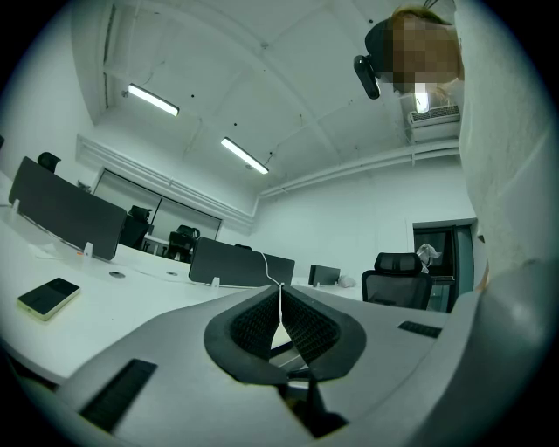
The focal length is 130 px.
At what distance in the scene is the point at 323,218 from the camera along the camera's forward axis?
2.679 metres

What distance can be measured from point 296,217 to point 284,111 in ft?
7.533

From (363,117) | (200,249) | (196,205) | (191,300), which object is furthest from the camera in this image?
(196,205)

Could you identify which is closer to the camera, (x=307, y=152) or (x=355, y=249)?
(x=355, y=249)

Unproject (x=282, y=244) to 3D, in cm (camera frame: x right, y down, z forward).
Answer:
(6.5, 55.7, 317.3)

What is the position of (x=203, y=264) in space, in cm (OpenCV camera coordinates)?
(-40.0, 22.6, 62.1)

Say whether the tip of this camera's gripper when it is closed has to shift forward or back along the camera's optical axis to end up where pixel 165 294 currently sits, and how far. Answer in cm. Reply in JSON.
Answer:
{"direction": "forward", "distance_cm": 24.5}

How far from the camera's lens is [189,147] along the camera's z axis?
2.699 meters

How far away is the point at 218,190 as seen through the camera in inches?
133.31

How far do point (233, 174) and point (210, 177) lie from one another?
28.56 inches

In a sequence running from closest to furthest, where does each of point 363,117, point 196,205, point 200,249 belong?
point 200,249 < point 363,117 < point 196,205

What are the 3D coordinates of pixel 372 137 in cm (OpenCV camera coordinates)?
(181.1, -166.0, 200.2)

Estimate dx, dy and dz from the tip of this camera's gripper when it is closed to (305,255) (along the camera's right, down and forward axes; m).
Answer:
(0.518, 0.639, 2.550)

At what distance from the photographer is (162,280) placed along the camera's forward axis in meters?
0.460

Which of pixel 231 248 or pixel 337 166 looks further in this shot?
pixel 337 166

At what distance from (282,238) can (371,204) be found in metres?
2.094

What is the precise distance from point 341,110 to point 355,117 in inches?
11.25

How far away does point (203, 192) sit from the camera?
9.630 feet

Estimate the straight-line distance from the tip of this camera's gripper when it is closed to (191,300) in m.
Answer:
0.504

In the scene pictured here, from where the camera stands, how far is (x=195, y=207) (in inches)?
129.37

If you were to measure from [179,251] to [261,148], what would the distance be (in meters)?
2.941

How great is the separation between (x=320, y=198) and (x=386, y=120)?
2.079 meters

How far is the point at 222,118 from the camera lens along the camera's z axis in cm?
223.1

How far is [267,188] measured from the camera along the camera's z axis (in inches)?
161.24

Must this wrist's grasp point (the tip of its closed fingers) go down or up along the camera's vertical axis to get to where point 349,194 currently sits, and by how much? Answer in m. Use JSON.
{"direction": "up", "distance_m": 0.618}

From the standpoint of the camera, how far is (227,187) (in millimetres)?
3557

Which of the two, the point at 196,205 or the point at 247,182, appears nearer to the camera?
the point at 196,205
